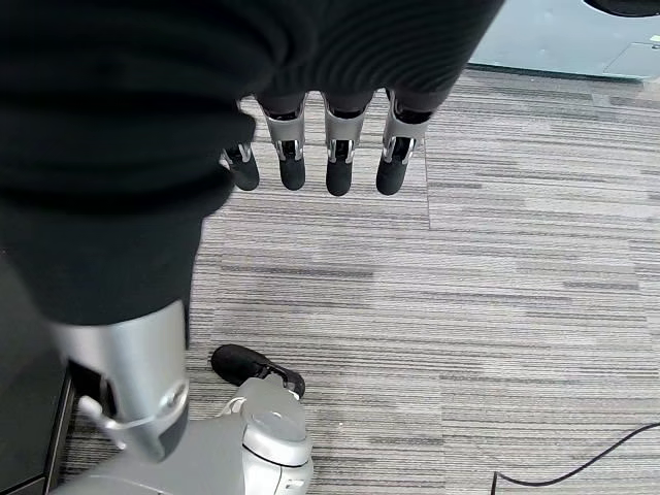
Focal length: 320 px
(1) Work out how far the point at (639, 50) is from the camera's viewpoint. (in centimeters)
Solution: Looks like 70.6 centimeters.
(2) What's the straight distance from the point at (509, 301) over to the point at (639, 50)? (in centimeters)
Solution: Best guess: 64.4 centimeters.
(3) Report the depth value at the point at (233, 151). (in centimeters)
Solution: It's about 12.9 centimeters away.
(4) If I'm looking through this camera, how far away is the point at (40, 125)? (in centimeters)
Solution: I'd estimate 4.5 centimeters.
